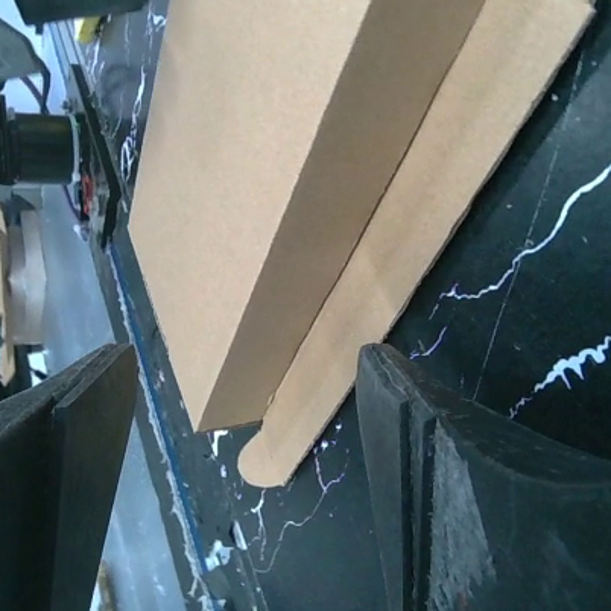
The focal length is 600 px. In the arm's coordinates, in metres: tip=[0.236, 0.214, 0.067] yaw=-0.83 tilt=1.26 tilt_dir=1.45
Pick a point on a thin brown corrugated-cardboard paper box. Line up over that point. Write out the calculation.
Thin brown corrugated-cardboard paper box: pixel (316, 28)
Where the gripper would land: (410, 337)
Offset right in the image ≈ 0.004 m
Offset up in the image ≈ 0.080 m
Image right, in the arm's axes = (cos(yaw), sin(yaw)) = (cos(-0.83), sin(-0.83)) = (0.675, -0.738)
Image up, in the arm's axes = (-sin(yaw), cos(yaw)) = (0.738, 0.675)
Move = offset right × image right + offset up × image up = 0.004 × (0.675, -0.738) + 0.080 × (0.738, 0.675) = (0.062, 0.051) m
Target = tip + move = (0.236, 0.214) + (0.062, 0.051) = (0.298, 0.265) m
Length of the move = √(0.062² + 0.051²) = 0.080 m
Lined up before the move (within 0.02 m)? 0.080 ≥ 0.02, so no
